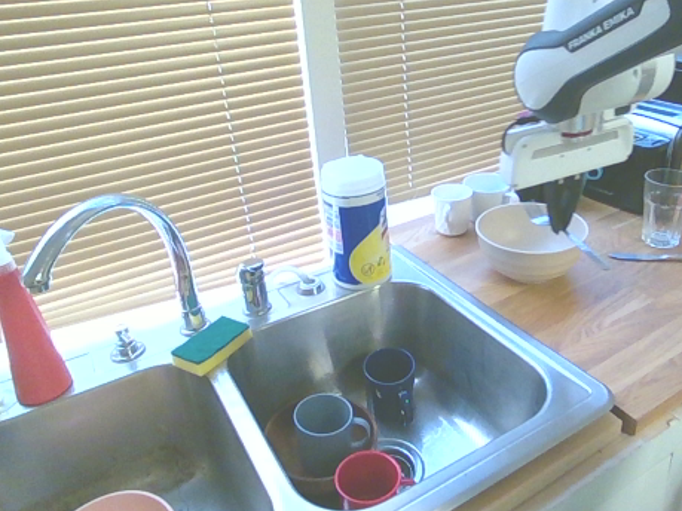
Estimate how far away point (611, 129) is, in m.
0.809
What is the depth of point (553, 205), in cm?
85.5
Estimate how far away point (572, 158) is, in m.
0.803
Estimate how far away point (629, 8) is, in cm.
50.9
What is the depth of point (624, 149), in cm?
83.0
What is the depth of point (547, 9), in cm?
71.9
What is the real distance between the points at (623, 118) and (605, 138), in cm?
3.7
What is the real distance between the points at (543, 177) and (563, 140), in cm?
5.6
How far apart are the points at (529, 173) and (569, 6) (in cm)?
21.6
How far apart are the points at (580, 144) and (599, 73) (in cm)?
25.7
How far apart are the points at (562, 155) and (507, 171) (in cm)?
8.0
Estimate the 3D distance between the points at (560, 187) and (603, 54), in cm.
31.1
